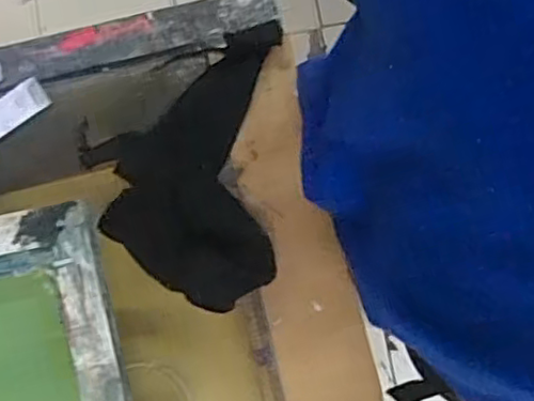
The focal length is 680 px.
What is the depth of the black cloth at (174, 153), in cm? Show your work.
Opposite edges: (235, 35), (227, 312)
Real size: about 24.1 cm
Apparent size = sqrt((235 - 227)^2 + (312 - 35)^2) = 277 px
Distance from the camera = focal length * real size / apparent size = 680 * 24.1 / 277 = 59.2 cm
